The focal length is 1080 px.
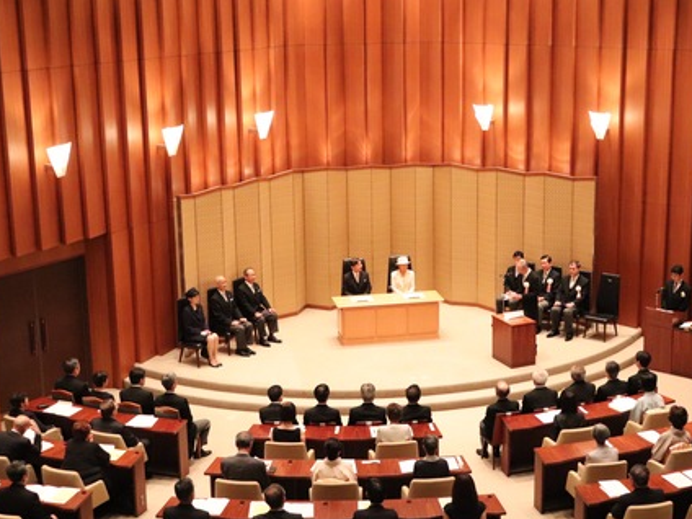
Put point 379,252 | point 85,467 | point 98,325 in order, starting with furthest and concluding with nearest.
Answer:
point 379,252
point 98,325
point 85,467

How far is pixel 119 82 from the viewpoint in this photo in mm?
14883

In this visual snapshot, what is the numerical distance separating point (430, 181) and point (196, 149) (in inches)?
161

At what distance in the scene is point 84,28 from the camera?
46.7 feet

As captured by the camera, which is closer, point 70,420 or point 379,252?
point 70,420

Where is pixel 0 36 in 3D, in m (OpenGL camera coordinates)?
(-4.11, 2.66, -13.04)

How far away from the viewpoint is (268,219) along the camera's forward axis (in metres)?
17.3

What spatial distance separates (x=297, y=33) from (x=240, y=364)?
550 cm

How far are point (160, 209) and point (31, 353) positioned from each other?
2758mm

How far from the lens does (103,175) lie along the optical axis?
14.8 metres

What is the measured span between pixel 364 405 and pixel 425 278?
6446 millimetres

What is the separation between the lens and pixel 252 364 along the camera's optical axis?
51.3ft

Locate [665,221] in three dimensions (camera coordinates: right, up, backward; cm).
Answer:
(489, 59, -1636)

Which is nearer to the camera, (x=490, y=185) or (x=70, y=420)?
(x=70, y=420)

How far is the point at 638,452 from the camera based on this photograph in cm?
1120

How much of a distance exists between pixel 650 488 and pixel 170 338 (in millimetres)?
8605

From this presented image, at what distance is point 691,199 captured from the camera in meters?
16.0

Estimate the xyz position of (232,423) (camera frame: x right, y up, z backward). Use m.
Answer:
(-1.47, -2.13, -14.21)

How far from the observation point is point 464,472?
418 inches

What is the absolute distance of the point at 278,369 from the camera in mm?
15413

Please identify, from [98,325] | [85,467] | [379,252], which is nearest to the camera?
[85,467]

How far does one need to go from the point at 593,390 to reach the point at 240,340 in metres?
5.53

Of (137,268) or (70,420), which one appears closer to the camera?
(70,420)
